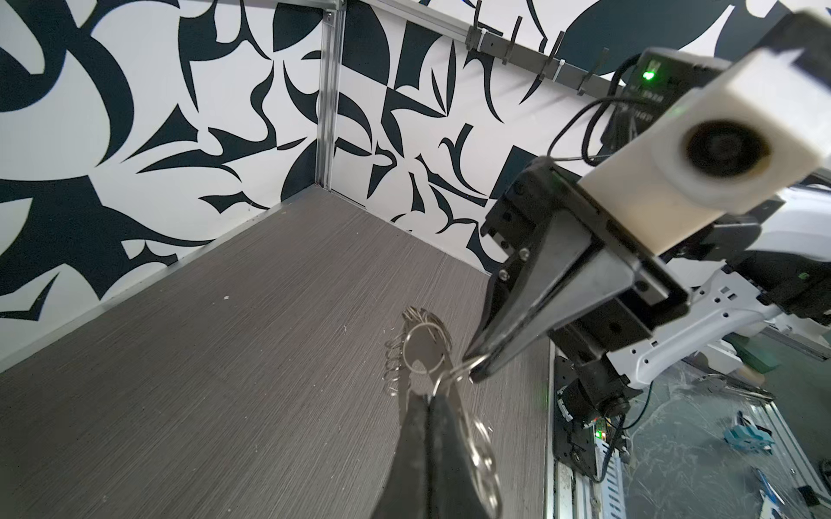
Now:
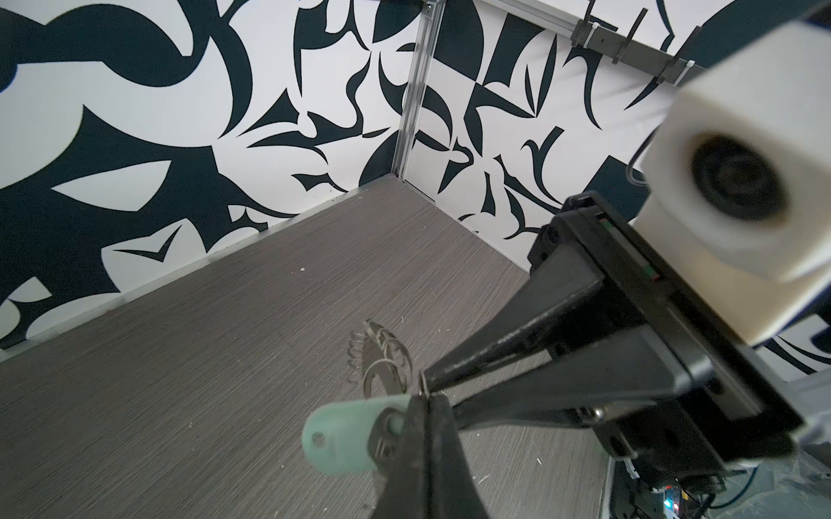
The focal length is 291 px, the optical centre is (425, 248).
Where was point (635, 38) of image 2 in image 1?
[517, 41]
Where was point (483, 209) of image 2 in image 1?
[413, 208]
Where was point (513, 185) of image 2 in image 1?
[436, 182]
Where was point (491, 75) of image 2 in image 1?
[400, 79]
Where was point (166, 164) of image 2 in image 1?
[27, 202]
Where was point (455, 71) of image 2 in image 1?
[366, 76]
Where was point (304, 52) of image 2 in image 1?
[194, 64]
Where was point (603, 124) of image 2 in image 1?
[504, 118]
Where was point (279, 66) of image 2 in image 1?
[164, 81]
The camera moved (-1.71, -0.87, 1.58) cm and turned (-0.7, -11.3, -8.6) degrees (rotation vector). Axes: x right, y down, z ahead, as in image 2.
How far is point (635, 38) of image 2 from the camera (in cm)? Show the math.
Same point in image 1: (517, 41)
Lens distortion: small, but non-square pixels can throw off triangulation
Estimated depth ≈ 49.1 cm
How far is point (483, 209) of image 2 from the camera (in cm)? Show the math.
Same point in image 1: (413, 208)
Lens distortion: small
Without the rotation = (413, 208) rotated by (0.7, 11.3, 8.6) degrees = (477, 207)
Disparity in x = 477 - 483 = -6 px, too small to triangulate
Estimated depth ≈ 81.1 cm
